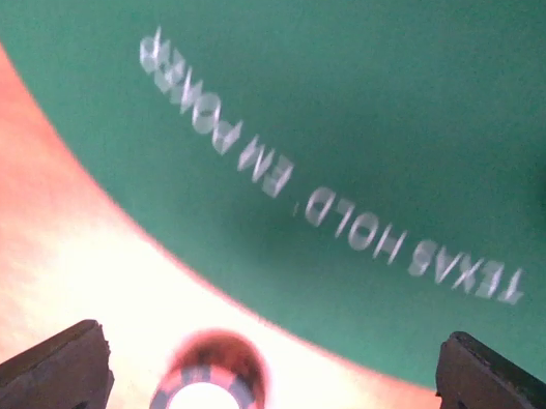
Estimate how far from the lens the point at <65, 54> is.
(a) 14.7 centimeters
(b) 10.4 centimeters
=> a
How far from the camera would you say the point at <148, 314> is?
(a) 15.7 centimeters
(b) 10.6 centimeters
=> a
What's the distance between the point at <306, 250> and the point at <488, 243>?
(a) 4.5 centimeters
(b) 3.0 centimeters
(c) 6.7 centimeters
=> c
Estimate the distance between the camera and the point at <488, 243>.
(a) 59.0 centimeters
(b) 14.8 centimeters
(c) 29.5 centimeters
=> b
Looking at this photo, what's the depth of the point at <274, 341>?
(a) 30.0 centimeters
(b) 15.7 centimeters
=> b
How long would a straight line from the point at <65, 54> to the point at <148, 314> be?
(a) 10.2 centimeters
(b) 17.2 centimeters
=> a
Tell me if the point at <237, 15> is nearer to the camera than 10 centimeters.
(a) Yes
(b) No
=> b
distance camera the point at <276, 195>
(a) 9.7 centimeters
(b) 14.9 centimeters
=> b
